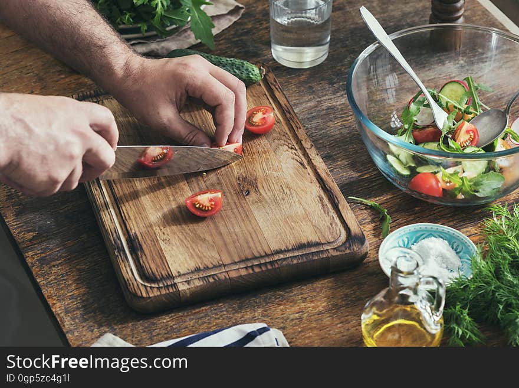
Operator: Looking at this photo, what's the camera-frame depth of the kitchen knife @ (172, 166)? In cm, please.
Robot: Approx. 114.0 centimeters.
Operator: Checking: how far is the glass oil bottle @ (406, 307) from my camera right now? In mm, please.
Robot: Approx. 949 millimeters.
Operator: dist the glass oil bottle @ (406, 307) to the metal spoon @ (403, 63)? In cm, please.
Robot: Approx. 35.5 centimeters.
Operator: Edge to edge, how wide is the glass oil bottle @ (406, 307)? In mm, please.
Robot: Approx. 93 millimeters.
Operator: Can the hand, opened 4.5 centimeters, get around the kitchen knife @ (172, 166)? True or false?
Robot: True.
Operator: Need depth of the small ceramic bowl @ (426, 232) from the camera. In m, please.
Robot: Approx. 1.063 meters.
